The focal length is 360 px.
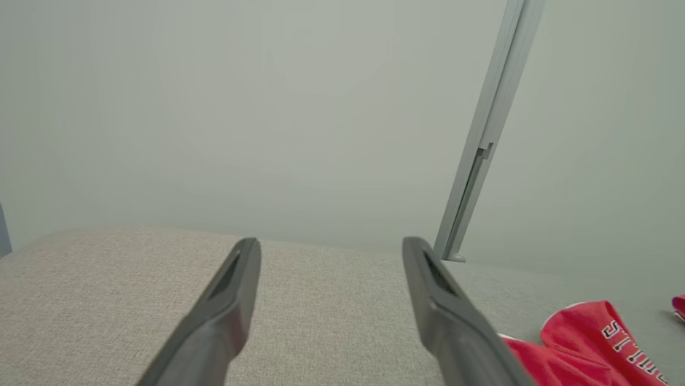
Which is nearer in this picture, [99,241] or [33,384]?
[33,384]

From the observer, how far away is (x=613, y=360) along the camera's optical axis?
0.894ft

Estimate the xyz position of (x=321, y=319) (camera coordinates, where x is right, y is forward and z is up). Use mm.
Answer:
(-19, 322, -117)

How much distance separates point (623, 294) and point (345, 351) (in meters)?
0.459

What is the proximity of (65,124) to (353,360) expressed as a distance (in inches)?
28.84

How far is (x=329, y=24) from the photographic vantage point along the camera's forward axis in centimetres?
66.6

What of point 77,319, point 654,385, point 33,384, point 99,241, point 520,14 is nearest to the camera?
point 33,384

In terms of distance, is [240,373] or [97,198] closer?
[240,373]

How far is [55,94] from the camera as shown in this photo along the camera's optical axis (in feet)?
2.190

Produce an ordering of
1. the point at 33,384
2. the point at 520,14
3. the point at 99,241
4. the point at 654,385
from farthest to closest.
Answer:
1. the point at 520,14
2. the point at 99,241
3. the point at 654,385
4. the point at 33,384

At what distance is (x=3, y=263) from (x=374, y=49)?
63.0 centimetres

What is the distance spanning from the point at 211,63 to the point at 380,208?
43.4 centimetres

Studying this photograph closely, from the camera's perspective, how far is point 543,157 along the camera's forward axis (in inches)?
30.57

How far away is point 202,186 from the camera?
0.739 meters

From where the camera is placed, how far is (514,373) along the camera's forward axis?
0.200ft

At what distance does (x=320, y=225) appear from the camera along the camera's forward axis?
30.81 inches

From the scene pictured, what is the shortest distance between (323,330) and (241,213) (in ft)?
1.648

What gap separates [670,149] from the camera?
2.548 ft

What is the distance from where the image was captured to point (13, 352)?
9.44 inches

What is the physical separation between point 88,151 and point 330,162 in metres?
0.482

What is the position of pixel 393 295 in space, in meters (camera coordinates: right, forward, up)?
(0.055, 0.382, -0.111)

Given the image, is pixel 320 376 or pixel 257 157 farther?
pixel 257 157

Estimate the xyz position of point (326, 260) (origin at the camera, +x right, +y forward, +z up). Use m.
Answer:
(-0.019, 0.438, -0.085)
